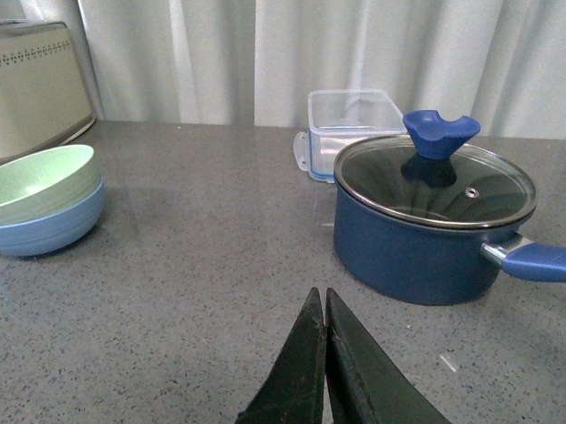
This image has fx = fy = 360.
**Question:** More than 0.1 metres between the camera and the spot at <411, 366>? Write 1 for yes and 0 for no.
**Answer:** 1

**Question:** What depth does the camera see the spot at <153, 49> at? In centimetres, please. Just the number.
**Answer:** 67.0

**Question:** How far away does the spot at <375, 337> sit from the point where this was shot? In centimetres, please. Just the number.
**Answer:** 28.1

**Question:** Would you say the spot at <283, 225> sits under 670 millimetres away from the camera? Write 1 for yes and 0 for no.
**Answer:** 1

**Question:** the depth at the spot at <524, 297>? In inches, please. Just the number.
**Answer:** 12.5

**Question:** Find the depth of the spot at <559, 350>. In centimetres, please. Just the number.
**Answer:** 27.1

